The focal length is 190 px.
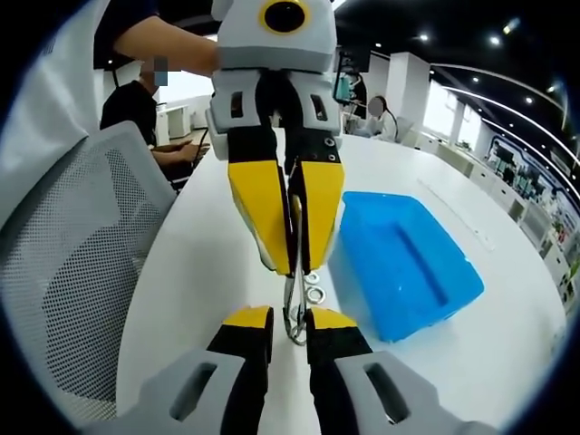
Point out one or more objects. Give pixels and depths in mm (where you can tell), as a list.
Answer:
- container (407, 262): 206 mm
- mesh office chair (81, 262)

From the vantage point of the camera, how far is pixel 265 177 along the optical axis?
0.252 ft

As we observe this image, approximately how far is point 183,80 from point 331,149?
501.8 cm

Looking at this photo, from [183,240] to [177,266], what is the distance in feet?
0.14

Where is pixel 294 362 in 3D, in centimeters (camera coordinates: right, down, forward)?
(0.2, 10.6, 11.8)

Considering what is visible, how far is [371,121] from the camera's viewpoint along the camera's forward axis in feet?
6.76

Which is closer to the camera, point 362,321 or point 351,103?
point 362,321

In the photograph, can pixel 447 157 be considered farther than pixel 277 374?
Yes

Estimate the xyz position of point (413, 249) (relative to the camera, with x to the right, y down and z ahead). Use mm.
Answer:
(167, 38, 223)

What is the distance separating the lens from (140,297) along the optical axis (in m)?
0.14

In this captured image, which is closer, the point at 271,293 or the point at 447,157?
the point at 271,293

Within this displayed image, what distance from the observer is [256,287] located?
0.17m

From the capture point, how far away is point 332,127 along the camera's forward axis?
0.311 ft

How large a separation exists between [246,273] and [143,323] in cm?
11.7

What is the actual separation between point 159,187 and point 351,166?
419 mm

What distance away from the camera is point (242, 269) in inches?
7.28

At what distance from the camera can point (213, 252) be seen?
198 millimetres

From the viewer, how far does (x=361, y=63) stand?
4.233 ft
